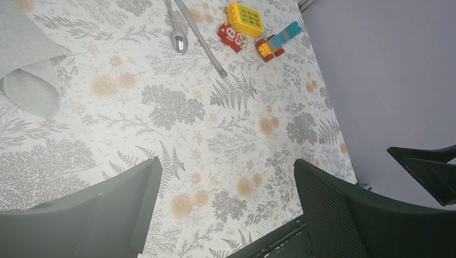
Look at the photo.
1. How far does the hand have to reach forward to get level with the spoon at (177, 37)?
38.5cm
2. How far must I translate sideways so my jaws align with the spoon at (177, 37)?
left: 10.8cm
